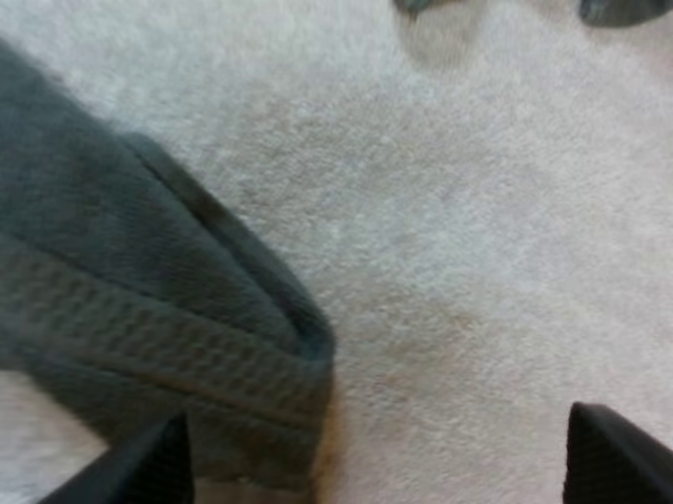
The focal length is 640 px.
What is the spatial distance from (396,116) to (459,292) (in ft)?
0.277

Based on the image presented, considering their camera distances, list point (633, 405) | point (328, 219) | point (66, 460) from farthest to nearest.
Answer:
point (633, 405) > point (328, 219) > point (66, 460)

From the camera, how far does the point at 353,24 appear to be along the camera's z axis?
0.277m

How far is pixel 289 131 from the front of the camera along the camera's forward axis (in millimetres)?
267

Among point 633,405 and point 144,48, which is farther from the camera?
point 633,405

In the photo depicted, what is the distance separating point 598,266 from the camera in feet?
1.049

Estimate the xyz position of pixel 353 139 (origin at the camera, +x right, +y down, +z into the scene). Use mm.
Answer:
(4, -53, 277)

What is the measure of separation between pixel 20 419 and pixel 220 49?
159mm

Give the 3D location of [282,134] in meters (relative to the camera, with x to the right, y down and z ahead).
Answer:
(-0.026, -0.053, 0.266)

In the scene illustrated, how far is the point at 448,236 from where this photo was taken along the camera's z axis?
29.2 centimetres

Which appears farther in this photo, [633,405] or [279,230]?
[633,405]

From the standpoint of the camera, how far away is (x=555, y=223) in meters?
0.312

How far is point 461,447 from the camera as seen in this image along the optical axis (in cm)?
29.1

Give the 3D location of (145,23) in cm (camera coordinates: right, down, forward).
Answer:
(-7.6, -9.1, 24.7)

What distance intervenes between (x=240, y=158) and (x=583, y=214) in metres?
0.171

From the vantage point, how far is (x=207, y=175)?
25.5cm

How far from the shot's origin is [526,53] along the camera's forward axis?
0.308 m

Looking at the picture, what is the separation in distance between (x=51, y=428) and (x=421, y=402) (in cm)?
15.0

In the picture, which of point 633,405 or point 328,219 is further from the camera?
point 633,405

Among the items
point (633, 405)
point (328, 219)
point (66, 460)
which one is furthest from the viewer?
point (633, 405)

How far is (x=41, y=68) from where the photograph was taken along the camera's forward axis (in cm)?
23.3

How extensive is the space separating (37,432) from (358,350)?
12.7cm

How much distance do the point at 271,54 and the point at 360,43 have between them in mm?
40
